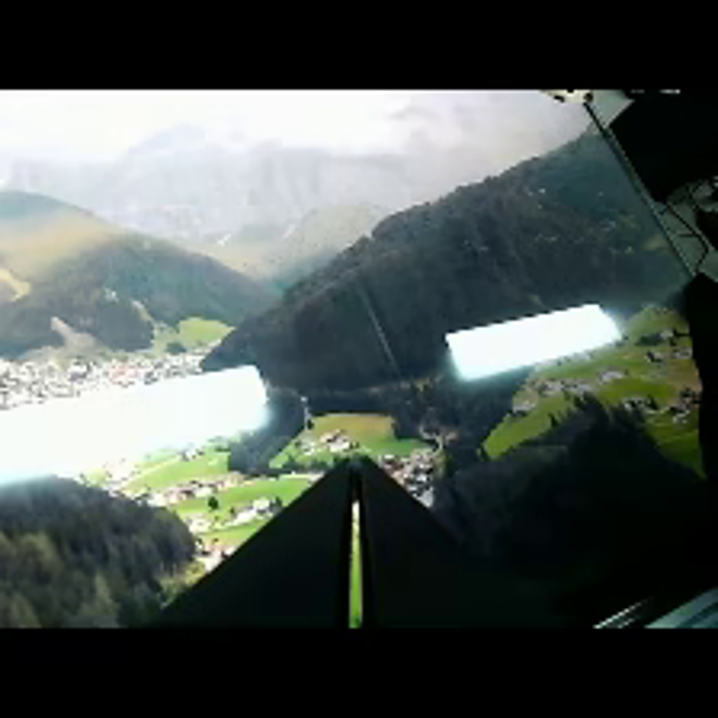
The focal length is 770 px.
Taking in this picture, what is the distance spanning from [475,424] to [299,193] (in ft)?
1.02

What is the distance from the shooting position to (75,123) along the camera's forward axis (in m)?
0.75

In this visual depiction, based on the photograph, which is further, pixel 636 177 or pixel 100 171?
pixel 636 177

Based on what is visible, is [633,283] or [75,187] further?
[633,283]

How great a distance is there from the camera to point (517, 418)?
81.6cm

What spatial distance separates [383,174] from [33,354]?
0.47 metres

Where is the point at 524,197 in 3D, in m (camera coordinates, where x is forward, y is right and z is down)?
(1.004, 0.246, -0.228)

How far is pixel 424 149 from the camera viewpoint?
0.96m

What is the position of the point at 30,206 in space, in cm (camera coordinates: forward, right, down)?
(68.8, -27.3, -14.8)

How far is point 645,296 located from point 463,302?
306 millimetres

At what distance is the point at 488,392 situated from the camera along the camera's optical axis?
0.82m

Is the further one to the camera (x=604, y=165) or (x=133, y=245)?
(x=604, y=165)

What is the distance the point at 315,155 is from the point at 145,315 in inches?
12.10

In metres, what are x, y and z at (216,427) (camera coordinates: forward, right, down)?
(0.667, -0.103, 0.049)

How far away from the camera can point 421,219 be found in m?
0.90

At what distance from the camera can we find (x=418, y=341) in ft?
2.67

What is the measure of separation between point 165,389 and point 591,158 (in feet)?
2.48

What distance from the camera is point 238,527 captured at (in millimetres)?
625

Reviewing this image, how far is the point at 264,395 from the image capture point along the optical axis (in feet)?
2.31

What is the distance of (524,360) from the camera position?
0.86 m

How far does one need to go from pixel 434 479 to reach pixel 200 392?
0.770 feet
